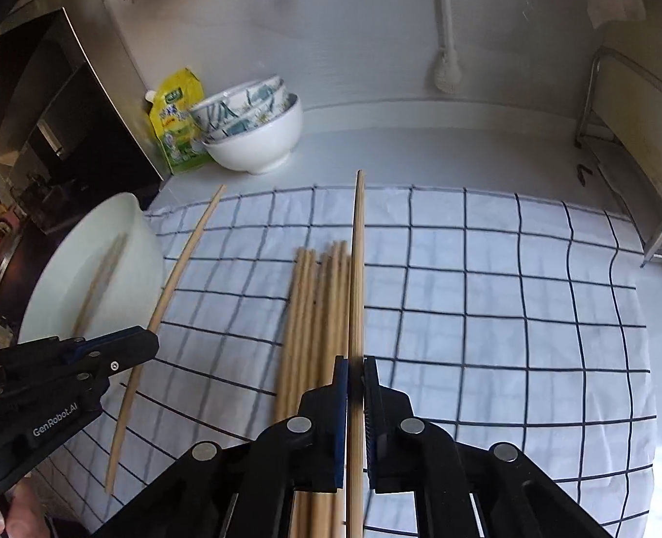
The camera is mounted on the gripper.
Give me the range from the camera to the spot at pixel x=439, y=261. 23 centimeters
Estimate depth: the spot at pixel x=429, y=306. 21 centimeters
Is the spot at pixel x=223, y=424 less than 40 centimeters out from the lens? yes
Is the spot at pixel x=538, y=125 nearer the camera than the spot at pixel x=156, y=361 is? no
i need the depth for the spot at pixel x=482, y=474 6 centimeters
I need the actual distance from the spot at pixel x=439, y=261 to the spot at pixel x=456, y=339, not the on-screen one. 7 centimeters
